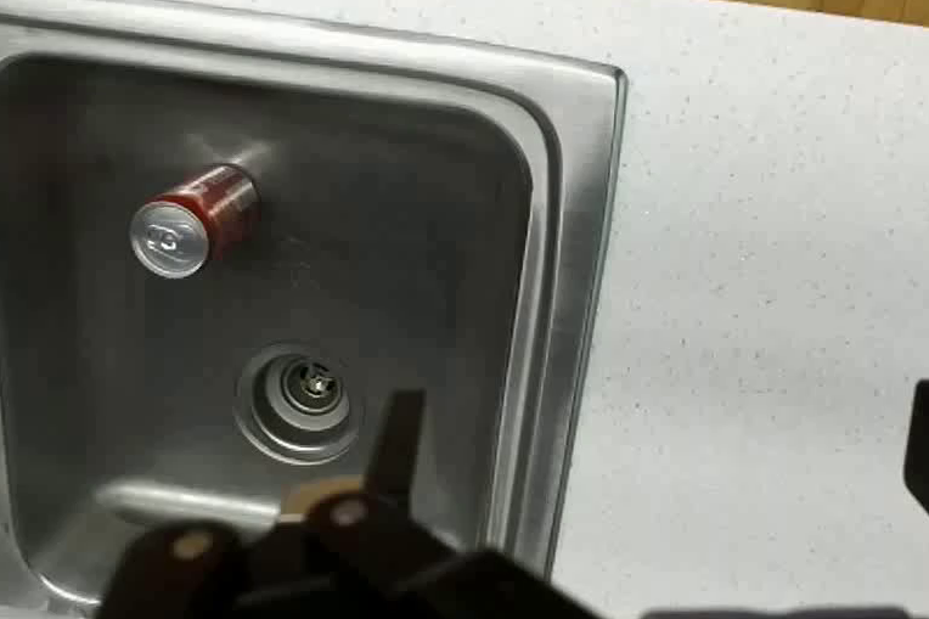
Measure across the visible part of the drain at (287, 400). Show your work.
Physical size ≈ 11.2 cm
Edges: (249, 362), (341, 454)
Apparent size = √((341 - 249)² + (454 - 362)²) = 130 px
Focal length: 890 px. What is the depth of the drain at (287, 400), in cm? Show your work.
Depth = focal length · physical size / apparent size = 890 · 11.2 / 130 = 76.7 cm
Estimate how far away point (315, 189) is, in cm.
68.6
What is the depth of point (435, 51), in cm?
51.2
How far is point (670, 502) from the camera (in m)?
0.610
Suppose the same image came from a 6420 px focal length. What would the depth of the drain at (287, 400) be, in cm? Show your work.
Depth = focal length · physical size / apparent size = 6420 · 11.2 / 130 = 553.1 cm
